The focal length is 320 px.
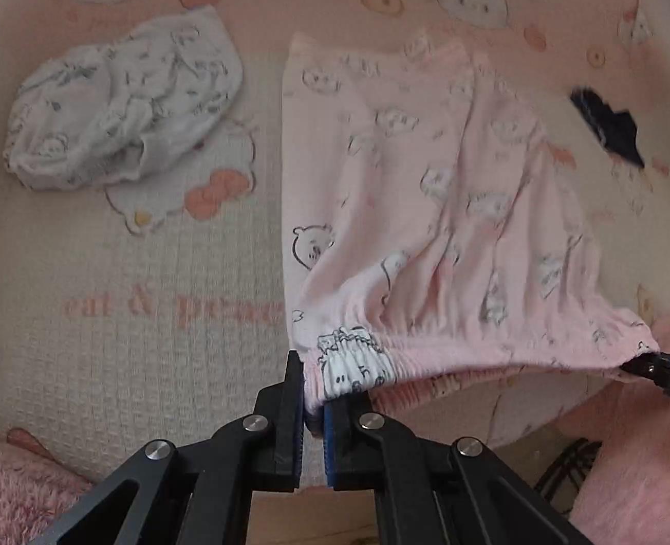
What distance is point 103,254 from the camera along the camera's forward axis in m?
0.19

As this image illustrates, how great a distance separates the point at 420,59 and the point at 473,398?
0.35m

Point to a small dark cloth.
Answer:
(610,128)

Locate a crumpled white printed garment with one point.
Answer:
(122, 107)

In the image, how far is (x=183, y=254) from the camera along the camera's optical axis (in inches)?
7.74

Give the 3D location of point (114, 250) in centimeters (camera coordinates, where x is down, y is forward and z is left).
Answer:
(-1.7, 18.8, 15.8)

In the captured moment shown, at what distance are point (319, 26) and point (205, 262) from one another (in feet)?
1.02

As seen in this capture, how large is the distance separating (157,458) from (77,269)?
19.7 cm

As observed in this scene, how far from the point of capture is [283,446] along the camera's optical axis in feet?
0.24

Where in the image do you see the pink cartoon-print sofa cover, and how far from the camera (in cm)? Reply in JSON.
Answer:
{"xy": [111, 272], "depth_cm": 18.3}

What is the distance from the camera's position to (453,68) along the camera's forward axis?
0.963 ft

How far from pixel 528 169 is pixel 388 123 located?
0.15m

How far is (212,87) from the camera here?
0.780 feet

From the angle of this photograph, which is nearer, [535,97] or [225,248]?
[225,248]

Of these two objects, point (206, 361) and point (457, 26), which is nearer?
point (206, 361)

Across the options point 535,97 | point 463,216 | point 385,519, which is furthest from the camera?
point 535,97

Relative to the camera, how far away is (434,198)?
219 millimetres

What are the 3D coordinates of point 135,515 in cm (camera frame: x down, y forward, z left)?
(5.0, 4.0, 4.0)

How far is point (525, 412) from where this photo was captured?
0.21 meters

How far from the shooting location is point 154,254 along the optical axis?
0.19m
